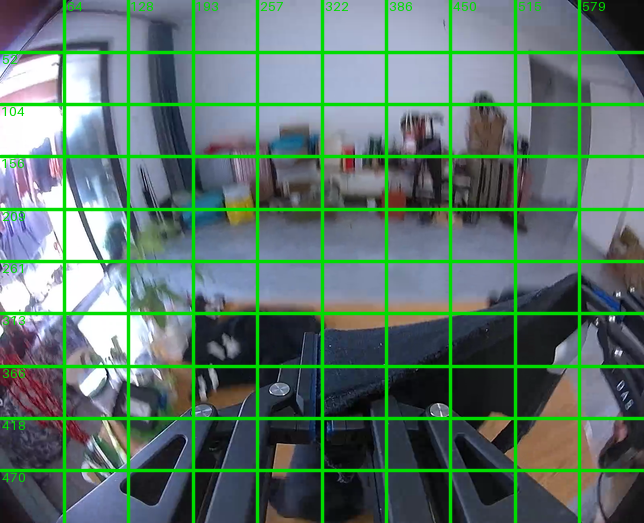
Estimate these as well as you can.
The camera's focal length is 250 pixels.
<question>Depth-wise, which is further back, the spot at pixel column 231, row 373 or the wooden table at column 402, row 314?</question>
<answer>wooden table at column 402, row 314</answer>
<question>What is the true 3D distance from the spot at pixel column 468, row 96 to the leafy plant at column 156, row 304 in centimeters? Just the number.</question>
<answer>307.7</answer>
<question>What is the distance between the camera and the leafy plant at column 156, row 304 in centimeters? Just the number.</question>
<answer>46.0</answer>
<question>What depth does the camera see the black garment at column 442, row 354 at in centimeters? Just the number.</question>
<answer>8.7</answer>
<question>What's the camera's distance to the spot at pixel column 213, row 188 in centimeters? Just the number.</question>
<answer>251.8</answer>
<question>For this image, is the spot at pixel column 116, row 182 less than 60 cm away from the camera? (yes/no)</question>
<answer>no</answer>
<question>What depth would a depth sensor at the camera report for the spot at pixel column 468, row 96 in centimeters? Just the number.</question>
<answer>177.8</answer>
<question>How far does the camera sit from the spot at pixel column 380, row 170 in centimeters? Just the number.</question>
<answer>211.7</answer>
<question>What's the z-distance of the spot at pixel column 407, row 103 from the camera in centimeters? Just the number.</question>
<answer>194.9</answer>
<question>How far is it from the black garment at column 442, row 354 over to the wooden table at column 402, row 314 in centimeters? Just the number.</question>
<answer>61.2</answer>
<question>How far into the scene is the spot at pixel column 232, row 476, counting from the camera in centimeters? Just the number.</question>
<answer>4.1</answer>
